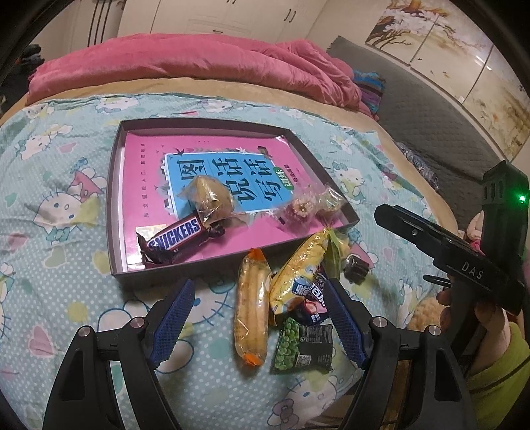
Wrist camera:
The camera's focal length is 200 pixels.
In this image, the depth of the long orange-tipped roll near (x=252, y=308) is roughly 0.150 m.
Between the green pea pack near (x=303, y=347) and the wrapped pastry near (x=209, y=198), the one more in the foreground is the green pea pack.
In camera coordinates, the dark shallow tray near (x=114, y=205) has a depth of 0.166 m.
